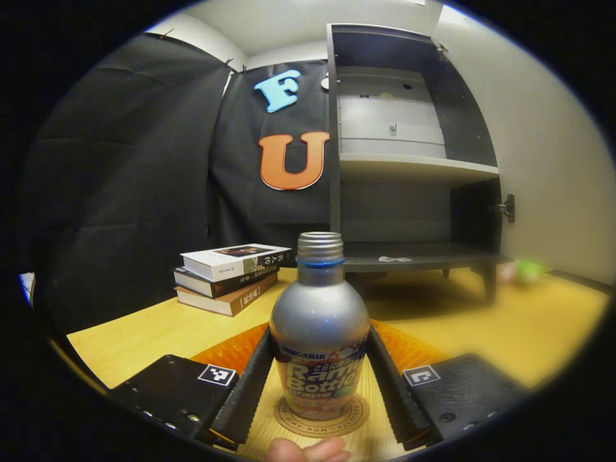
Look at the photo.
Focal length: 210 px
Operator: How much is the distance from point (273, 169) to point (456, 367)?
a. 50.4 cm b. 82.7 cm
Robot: b. 82.7 cm
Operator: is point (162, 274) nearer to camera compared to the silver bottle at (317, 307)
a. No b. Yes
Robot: a. No
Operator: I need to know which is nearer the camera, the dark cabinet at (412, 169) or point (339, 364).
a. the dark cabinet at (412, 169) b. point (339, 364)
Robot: b. point (339, 364)
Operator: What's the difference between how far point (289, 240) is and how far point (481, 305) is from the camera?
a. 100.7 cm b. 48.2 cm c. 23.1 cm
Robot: b. 48.2 cm
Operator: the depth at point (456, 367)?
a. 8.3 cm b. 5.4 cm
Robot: b. 5.4 cm
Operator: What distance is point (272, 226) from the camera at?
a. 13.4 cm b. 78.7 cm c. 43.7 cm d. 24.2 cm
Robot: b. 78.7 cm
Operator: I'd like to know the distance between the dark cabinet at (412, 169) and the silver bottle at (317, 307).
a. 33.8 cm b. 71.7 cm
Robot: a. 33.8 cm
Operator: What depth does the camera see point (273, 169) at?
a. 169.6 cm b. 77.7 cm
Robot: b. 77.7 cm
